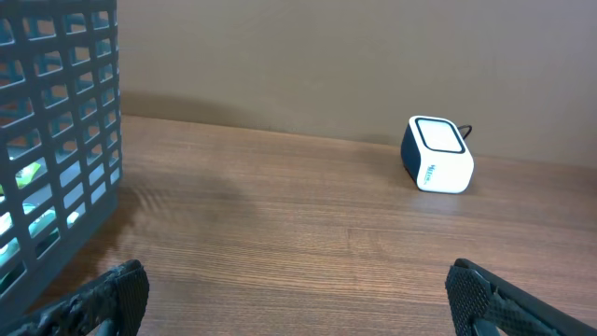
<question>Is the TCP nearer the white barcode scanner or the grey grid basket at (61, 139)?
A. the white barcode scanner
B. the grey grid basket</question>
<answer>B.</answer>
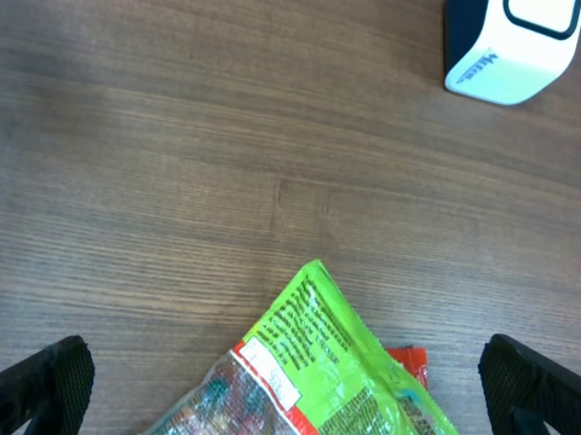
<question>Is the TCP nearer the green packet at (308, 380) or the red packet at (410, 355)?
A. the red packet
B. the green packet</question>
<answer>B.</answer>
